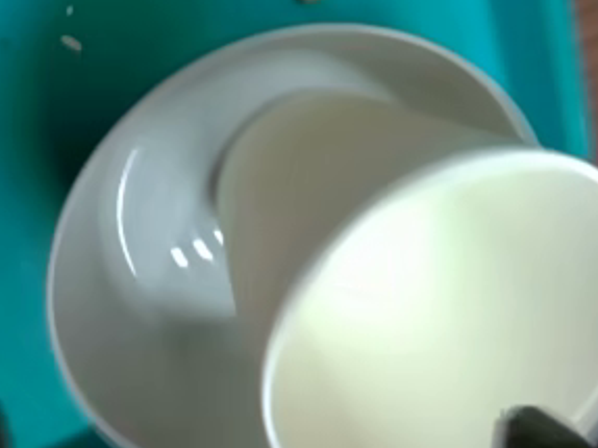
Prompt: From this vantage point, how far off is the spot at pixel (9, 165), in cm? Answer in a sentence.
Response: From the lens, the spot at pixel (9, 165) is about 17.0 centimetres away.

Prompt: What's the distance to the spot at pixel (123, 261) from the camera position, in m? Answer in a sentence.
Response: The distance from the camera to the spot at pixel (123, 261) is 0.183 metres.

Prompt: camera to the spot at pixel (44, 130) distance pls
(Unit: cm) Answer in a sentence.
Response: In camera coordinates, the spot at pixel (44, 130) has a depth of 16.9 centimetres.

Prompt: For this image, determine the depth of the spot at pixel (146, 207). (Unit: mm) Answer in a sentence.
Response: In this image, the depth of the spot at pixel (146, 207) is roughly 179 millimetres.

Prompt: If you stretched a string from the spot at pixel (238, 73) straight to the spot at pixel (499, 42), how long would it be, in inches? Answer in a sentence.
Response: The 3D distance between the spot at pixel (238, 73) and the spot at pixel (499, 42) comes to 3.0 inches.

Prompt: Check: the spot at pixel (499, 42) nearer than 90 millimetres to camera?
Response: No

